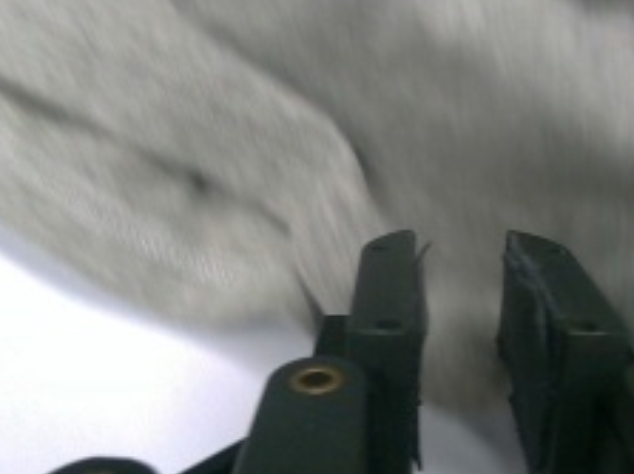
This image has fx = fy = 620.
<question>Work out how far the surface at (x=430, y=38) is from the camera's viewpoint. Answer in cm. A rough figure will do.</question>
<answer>Approximately 13 cm</answer>
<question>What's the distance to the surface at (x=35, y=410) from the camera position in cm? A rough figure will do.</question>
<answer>Approximately 14 cm</answer>
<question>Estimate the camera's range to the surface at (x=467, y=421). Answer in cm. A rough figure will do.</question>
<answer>Approximately 12 cm</answer>
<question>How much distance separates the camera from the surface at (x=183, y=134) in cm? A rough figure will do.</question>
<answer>Approximately 13 cm</answer>
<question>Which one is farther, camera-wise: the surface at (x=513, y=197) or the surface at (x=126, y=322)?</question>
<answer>The surface at (x=126, y=322)</answer>
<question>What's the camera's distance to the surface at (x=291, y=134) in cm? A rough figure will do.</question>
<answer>Approximately 13 cm</answer>
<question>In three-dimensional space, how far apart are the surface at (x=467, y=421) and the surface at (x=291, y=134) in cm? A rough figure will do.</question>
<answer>Approximately 7 cm</answer>
